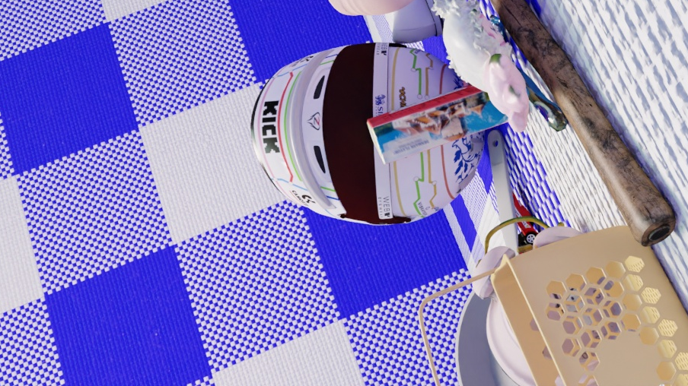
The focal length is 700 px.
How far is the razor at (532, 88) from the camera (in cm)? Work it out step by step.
Opposite edges: (489, 17), (565, 129)
Real size across the line of sight: about 11.3 cm
Apparent size = sqrt((565 - 489)^2 + (129 - 17)^2) = 135 px
Depth = focal length * real size / apparent size = 700 * 11.3 / 135 = 58.6 cm
